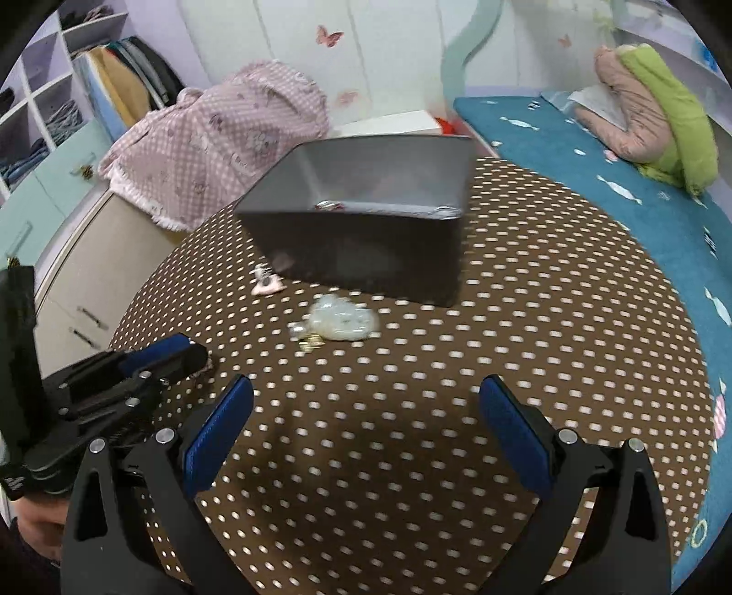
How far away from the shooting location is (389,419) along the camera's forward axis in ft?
0.45

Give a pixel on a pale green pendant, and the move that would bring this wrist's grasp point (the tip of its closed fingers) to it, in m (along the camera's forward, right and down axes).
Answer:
(341, 323), offset (0.040, -0.016, -0.021)

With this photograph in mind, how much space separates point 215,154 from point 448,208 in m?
0.69

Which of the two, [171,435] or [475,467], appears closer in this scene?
[171,435]

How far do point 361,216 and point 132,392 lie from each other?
0.15 meters

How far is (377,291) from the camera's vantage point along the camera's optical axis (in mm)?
181

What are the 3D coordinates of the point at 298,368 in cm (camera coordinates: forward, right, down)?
(16.5, -4.0, 4.3)

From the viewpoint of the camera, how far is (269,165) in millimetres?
844

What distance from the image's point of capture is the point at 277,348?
0.18m

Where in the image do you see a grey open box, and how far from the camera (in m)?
(366, 247), 0.149 m

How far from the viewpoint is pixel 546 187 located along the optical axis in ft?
0.69

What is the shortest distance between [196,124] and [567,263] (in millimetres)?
815

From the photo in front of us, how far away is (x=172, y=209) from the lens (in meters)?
0.73

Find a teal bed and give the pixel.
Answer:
(595, 174)

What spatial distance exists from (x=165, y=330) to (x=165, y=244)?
92.1 centimetres

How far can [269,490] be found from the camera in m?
0.12

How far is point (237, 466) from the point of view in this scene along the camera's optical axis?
13.3cm

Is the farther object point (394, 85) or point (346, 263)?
point (394, 85)

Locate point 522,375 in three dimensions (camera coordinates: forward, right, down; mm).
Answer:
(131, 84, 41)

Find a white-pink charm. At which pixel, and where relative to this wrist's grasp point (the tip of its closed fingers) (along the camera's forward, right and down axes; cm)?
(268, 282), offset (7.7, -7.5, -4.8)

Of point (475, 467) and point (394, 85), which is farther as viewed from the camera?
point (394, 85)
